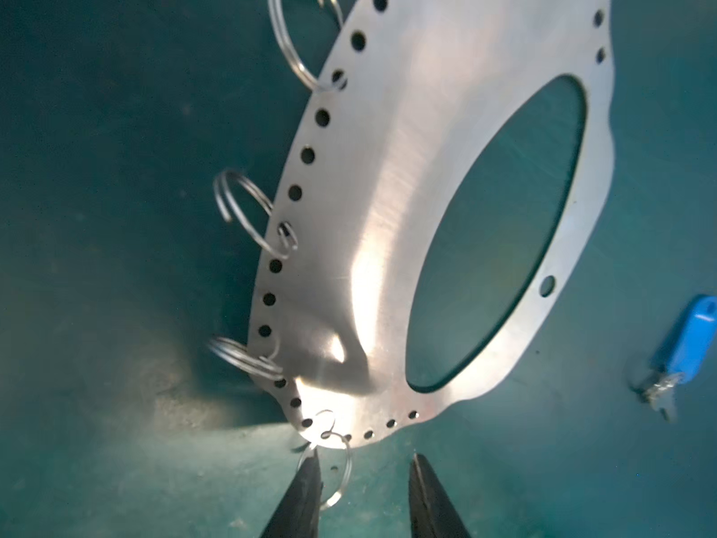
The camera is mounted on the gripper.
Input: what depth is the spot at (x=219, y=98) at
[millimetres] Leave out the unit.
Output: 76
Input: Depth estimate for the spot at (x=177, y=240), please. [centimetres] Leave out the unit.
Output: 8.0
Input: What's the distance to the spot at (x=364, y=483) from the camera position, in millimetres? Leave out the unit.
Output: 121
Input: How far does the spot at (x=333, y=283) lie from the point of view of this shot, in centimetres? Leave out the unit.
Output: 9.5
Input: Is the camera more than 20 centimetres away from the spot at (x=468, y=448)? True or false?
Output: false
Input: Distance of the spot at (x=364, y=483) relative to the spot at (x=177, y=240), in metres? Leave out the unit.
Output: 0.112
